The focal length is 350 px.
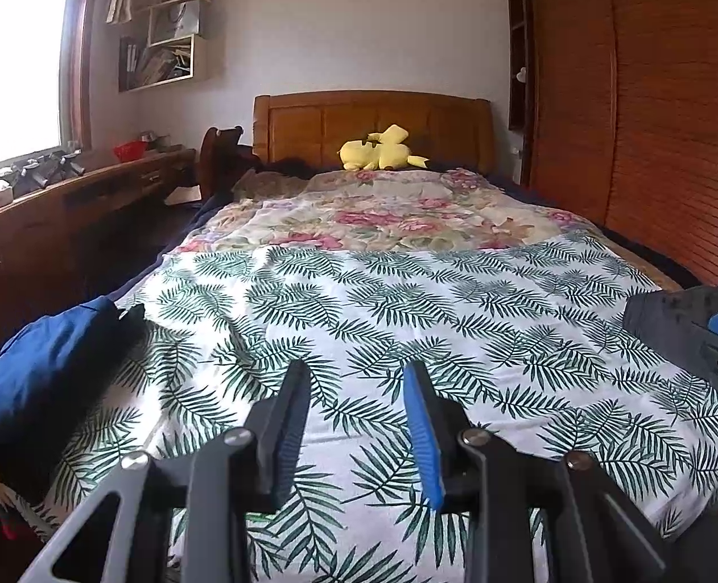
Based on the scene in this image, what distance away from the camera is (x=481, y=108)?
6.322 ft

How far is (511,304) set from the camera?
641 millimetres

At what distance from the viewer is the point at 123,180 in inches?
51.10

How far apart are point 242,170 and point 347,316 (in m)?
1.375

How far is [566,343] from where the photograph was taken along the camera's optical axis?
51.2 cm

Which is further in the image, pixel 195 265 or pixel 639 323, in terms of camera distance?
pixel 195 265

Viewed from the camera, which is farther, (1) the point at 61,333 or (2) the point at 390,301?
(2) the point at 390,301

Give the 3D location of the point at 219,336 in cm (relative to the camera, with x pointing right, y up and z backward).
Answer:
(-22.0, -7.2, -51.9)

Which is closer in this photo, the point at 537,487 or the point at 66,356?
the point at 537,487

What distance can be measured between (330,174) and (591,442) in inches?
66.37

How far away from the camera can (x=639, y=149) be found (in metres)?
0.855

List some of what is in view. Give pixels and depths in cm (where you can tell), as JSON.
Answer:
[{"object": "floral cover", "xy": [372, 212], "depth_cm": 129.7}, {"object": "yellow plush toy", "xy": [380, 150], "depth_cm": 182.0}, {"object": "blue garment", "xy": [37, 369]}, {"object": "palm-leaf sheet", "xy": [419, 312], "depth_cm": 62.5}, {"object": "wooden headboard", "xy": [372, 122], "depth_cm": 191.5}]

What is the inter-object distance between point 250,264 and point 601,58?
1517 millimetres

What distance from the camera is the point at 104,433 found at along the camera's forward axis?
317 millimetres

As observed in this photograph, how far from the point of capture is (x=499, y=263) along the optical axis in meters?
0.826

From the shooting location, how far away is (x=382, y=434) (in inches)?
14.03

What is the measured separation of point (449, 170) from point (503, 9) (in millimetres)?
1324

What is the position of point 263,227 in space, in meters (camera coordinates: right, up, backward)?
(-0.315, 0.212, -1.115)
